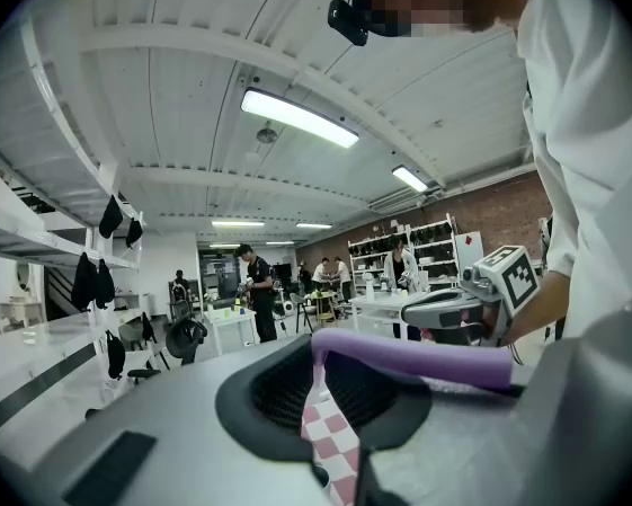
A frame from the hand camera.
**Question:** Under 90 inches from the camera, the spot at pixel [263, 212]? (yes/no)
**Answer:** No

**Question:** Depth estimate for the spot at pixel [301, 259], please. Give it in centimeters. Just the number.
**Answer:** 503.2

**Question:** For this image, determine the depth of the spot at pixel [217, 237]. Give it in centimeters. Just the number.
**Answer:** 434.8

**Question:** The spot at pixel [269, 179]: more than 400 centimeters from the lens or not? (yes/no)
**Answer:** No

